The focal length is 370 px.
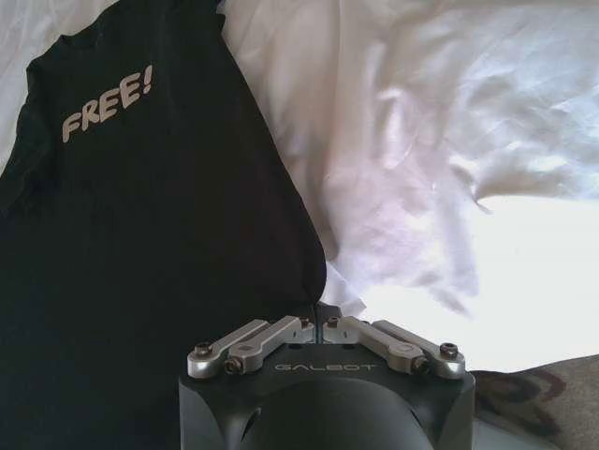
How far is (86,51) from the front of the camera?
0.571 metres

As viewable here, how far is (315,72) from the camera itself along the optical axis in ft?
1.150

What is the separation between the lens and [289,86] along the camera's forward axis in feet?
1.189

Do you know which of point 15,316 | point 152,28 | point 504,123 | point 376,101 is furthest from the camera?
point 152,28

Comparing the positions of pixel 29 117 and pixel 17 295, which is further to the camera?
pixel 29 117

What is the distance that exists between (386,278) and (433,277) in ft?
0.117

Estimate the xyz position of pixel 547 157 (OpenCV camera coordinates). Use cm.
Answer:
(17.1, -4.8, 24.6)

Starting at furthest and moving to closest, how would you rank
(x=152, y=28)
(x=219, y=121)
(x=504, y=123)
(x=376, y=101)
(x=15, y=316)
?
(x=152, y=28) > (x=15, y=316) > (x=219, y=121) > (x=376, y=101) > (x=504, y=123)

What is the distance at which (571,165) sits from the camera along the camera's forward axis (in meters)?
0.241

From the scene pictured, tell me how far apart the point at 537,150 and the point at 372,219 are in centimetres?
12.3

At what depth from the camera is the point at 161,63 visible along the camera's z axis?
0.450m

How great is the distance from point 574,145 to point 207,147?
0.304 meters

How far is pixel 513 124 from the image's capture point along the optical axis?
0.844 ft

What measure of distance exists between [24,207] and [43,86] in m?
0.219

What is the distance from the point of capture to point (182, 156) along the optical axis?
38.5 centimetres

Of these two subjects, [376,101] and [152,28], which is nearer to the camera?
[376,101]

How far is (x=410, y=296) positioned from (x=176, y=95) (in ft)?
1.082

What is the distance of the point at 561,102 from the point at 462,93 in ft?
0.208

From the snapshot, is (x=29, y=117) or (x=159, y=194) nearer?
(x=159, y=194)

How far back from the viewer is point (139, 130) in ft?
1.436

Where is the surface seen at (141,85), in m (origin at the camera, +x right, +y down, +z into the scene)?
(-0.196, -0.182, 0.466)

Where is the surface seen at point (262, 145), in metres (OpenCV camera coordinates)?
(-0.030, -0.076, 0.340)

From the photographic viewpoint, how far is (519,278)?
25.6cm
